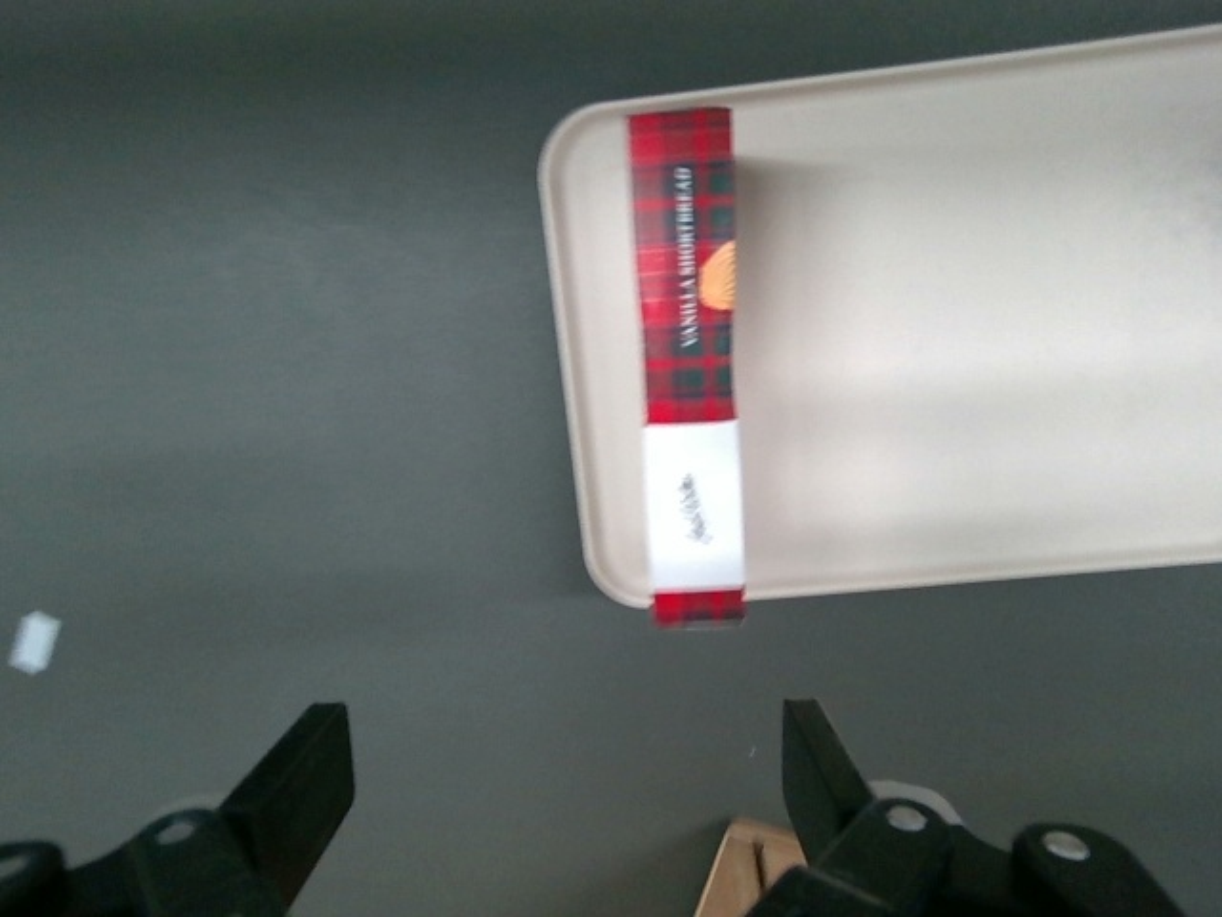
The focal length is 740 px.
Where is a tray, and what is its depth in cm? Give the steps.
Position in the image: (978, 316)
Opposite edges: (877, 71), (922, 583)
Size in the image = √((922 - 877)² + (583 - 71)²) = 514 px
Actual size ≈ 27.0 cm
Depth = focal length · actual size / size in the image = 740 · 27.0 / 514 = 38.9 cm
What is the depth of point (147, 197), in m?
0.40
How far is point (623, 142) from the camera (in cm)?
37.5
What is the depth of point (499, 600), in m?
0.43
